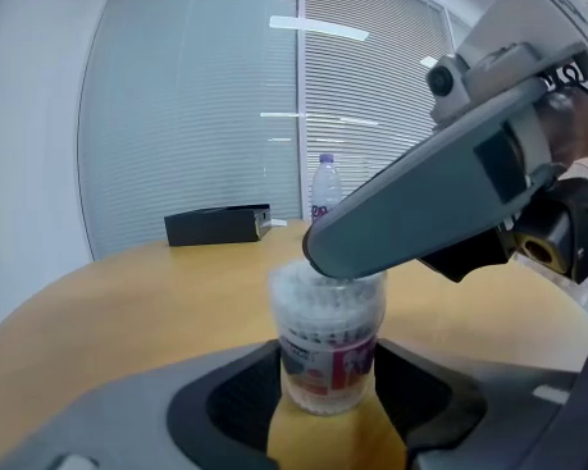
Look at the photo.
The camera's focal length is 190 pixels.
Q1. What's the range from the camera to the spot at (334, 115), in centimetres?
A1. 81.7 cm

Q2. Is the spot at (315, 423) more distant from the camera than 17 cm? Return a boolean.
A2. False

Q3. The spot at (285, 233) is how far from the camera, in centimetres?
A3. 56.4 cm

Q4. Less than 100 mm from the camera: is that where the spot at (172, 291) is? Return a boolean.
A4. False

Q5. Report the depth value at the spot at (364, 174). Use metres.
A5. 0.908 m

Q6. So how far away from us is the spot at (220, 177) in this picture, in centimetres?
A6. 80.4 cm

